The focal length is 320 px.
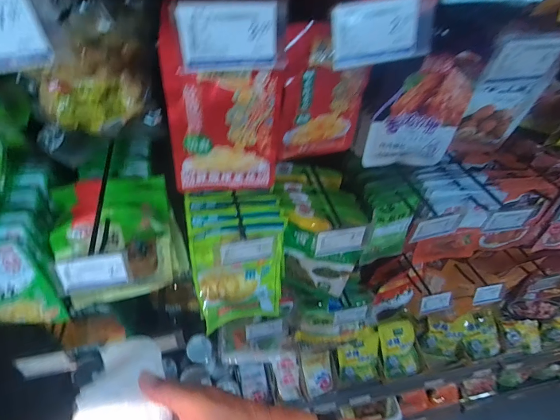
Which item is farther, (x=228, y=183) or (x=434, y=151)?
(x=434, y=151)

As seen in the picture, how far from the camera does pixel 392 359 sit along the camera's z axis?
931 millimetres

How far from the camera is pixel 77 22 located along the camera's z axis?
316 mm

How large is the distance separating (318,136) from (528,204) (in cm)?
43.5

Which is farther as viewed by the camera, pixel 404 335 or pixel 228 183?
pixel 404 335

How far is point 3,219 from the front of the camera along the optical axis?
42.2 cm

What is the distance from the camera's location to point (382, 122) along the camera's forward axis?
43.2 centimetres

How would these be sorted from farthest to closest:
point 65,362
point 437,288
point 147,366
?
1. point 437,288
2. point 65,362
3. point 147,366

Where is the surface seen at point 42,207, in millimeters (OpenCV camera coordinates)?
(-349, -4, 470)

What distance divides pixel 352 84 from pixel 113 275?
0.353 metres

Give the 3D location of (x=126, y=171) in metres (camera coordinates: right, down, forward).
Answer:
(-0.246, -0.062, 0.515)

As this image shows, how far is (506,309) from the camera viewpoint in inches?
33.99

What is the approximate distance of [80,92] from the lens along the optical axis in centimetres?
33.7

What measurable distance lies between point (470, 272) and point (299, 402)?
568mm

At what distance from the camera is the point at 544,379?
1.190m

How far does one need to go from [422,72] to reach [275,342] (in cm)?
64.1

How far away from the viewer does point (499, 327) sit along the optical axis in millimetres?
1009

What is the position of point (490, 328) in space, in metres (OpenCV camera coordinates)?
(0.661, 0.374, 1.006)

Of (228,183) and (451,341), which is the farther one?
(451,341)

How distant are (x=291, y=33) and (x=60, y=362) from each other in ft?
1.920

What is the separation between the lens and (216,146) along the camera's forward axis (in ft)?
1.130

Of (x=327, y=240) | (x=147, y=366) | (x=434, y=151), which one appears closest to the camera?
(x=147, y=366)

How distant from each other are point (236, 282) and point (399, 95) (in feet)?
1.141
